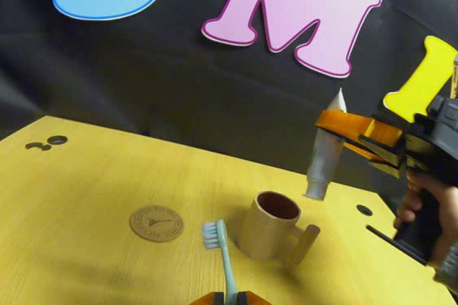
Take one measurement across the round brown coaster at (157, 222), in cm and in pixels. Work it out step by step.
True span ≈ 9.2 cm
Edge pixels: (129, 224), (183, 224)
Span in pixels = 183 - 129 = 54 px
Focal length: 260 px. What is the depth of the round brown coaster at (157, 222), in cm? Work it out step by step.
Distance = focal length × true span / span in pixels = 260 × 9.2 / 54 = 44.3 cm
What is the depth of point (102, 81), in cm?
55.2
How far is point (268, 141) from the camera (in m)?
0.694
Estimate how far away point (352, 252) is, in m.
0.471
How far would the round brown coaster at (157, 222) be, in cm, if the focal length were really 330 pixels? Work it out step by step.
Distance = focal length × true span / span in pixels = 330 × 9.2 / 54 = 56.2 cm
